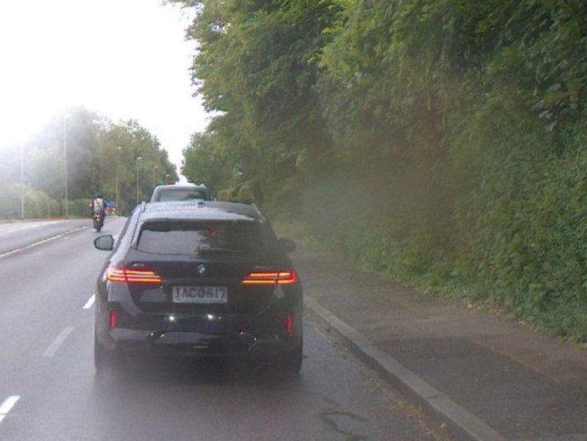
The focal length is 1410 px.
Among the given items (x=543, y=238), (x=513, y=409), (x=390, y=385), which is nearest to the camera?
(x=513, y=409)

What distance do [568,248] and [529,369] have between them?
88.8 inches

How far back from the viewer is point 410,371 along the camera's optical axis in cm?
1248

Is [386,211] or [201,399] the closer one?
[201,399]

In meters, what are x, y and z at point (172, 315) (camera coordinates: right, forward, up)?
(-0.99, 11.58, -0.74)

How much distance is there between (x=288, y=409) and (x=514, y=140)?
602 cm

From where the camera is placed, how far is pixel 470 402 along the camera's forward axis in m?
10.5

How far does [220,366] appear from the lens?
11612 mm

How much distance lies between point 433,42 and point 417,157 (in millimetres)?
7339

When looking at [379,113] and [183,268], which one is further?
[379,113]

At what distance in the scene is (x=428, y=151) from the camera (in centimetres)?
2194

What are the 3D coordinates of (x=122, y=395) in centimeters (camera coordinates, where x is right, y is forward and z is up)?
(-140, 1153, -136)

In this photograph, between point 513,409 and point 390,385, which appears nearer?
point 513,409

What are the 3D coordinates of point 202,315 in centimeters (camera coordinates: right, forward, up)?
(-75, 1161, -74)

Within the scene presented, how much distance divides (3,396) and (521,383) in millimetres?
4121

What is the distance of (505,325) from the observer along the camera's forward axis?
1619cm

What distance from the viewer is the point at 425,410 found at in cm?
1066

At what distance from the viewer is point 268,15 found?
30413 millimetres

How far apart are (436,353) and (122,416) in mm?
3681

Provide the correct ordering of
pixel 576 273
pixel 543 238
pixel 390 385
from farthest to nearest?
pixel 543 238
pixel 576 273
pixel 390 385

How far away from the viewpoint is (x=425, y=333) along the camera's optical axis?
15.9 meters

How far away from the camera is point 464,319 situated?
55.7ft

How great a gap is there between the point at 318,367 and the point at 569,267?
3.31 metres
